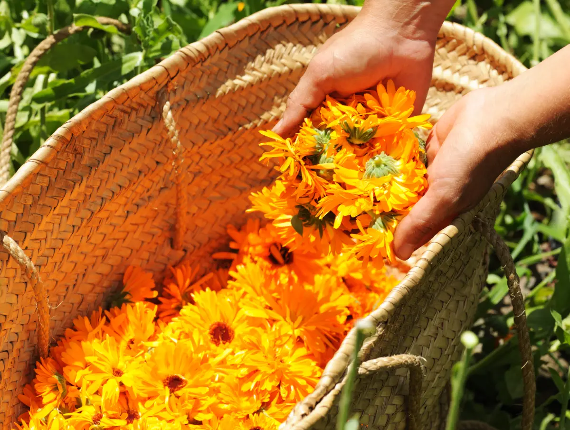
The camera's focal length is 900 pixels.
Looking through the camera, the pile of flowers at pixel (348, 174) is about 67.2 centimetres away.
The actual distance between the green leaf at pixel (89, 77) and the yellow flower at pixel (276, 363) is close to 34.2 centimetres.
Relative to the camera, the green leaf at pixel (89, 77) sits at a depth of 85.8 centimetres.
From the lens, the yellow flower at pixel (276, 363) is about 70.6 centimetres away.
